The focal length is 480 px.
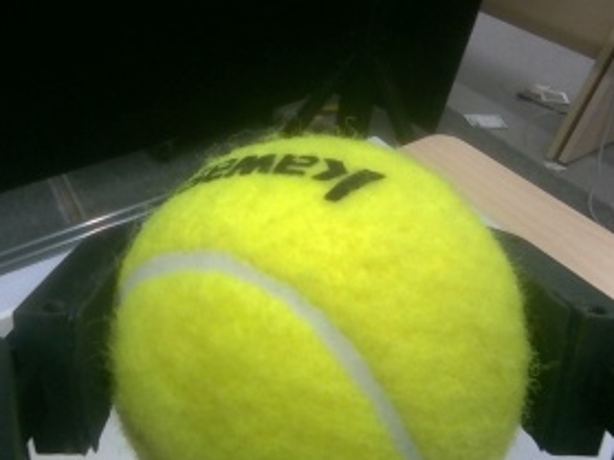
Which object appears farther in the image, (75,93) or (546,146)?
(546,146)

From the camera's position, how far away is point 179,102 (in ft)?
4.01

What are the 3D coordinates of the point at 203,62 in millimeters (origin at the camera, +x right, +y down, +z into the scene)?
(-263, -424, 1183)

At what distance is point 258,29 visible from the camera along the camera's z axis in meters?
1.20

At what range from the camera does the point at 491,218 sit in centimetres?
40.5

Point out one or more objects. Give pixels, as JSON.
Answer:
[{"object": "yellow tennis ball", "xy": [320, 320]}]

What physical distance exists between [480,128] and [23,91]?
1461mm

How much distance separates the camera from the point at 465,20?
1.14 m

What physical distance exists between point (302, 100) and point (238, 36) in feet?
1.05

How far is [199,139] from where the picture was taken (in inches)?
54.85

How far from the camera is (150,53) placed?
1.08 metres

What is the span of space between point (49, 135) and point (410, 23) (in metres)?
0.94

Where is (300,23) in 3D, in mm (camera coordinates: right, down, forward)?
(-19, -543, 1247)

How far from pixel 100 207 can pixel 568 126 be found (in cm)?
142.1

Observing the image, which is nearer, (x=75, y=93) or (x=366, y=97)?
(x=75, y=93)

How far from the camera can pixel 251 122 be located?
1.41m

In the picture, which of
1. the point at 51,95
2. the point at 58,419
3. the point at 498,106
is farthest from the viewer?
the point at 498,106

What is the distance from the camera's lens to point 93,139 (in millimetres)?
1157
